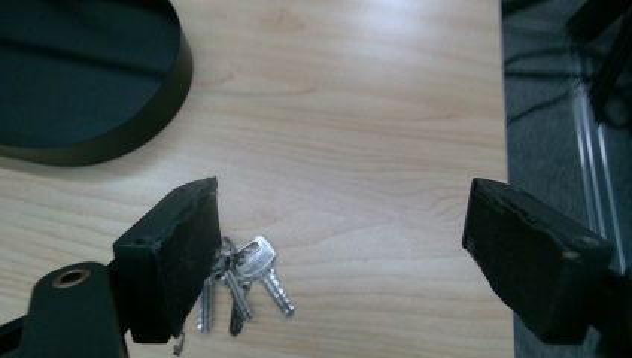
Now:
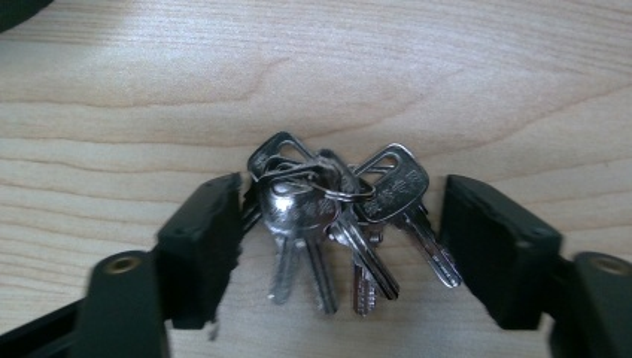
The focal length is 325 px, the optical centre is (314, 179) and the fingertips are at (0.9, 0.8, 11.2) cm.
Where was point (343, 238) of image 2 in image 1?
[229, 285]
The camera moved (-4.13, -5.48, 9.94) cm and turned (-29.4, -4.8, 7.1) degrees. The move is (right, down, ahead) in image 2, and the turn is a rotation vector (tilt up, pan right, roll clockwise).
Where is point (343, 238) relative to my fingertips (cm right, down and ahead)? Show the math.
Match in image 1: (229, 285)
Lens distortion: small
Corrected for the turn = (229, 285) rotated by (29.4, 4.8, -7.1) degrees = (263, 121)
Shift in y = 121 - 238 = -117 px
Pixels from centre = 121 - 179 = -58 px
Depth = (focal length × move down - pixels from centre × move ahead) / shift = (325 × (-5.48) - (-58) × 9.94) / (-117) = (-1781 - (-576.52)) / (-117) = -1204.48 / (-117) = 10.3 cm
Right of the camera = (x - centre x) × depth / focal length = (343 - 314) × 10.3 / 325 = 0.9 cm
Down from the camera = (y - centre y) × depth / focal length = (238 - 179) × 10.3 / 325 = 1.9 cm
Offset = (right, down, depth) - fingertips = (0.9, 1.9, 10.3) - (0.9, 0.8, 11.2) = (0.0, 1.1, -0.9) cm
Between the fingers? yes
